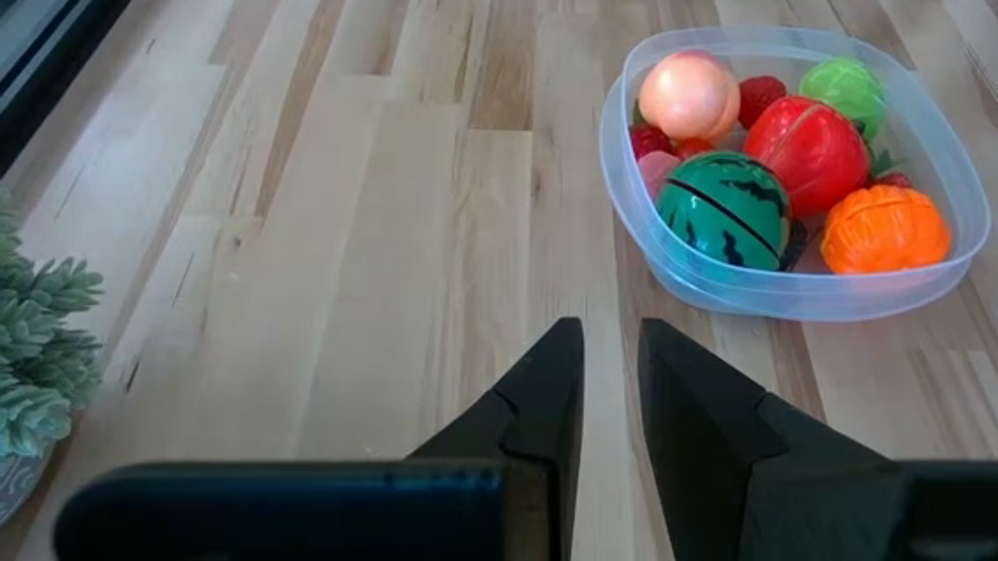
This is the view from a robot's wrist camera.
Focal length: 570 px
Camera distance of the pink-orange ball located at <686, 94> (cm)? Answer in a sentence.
The pink-orange ball located at <686, 94> has a depth from the camera of 28.7 cm.
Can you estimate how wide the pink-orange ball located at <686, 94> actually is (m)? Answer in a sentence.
For the pink-orange ball located at <686, 94>, the width is 0.052 m.
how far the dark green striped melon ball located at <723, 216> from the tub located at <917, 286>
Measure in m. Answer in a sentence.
A string stretched from the dark green striped melon ball located at <723, 216> to the tub located at <917, 286> would measure 0.090 m.
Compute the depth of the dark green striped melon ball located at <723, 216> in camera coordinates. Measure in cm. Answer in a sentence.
The dark green striped melon ball located at <723, 216> has a depth from the camera of 24.0 cm.
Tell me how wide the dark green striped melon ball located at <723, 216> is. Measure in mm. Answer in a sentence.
The span of the dark green striped melon ball located at <723, 216> from edge to edge is 57 mm.
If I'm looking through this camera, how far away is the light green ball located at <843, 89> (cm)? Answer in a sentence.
From the viewpoint of this photo, the light green ball located at <843, 89> is 29.1 cm away.
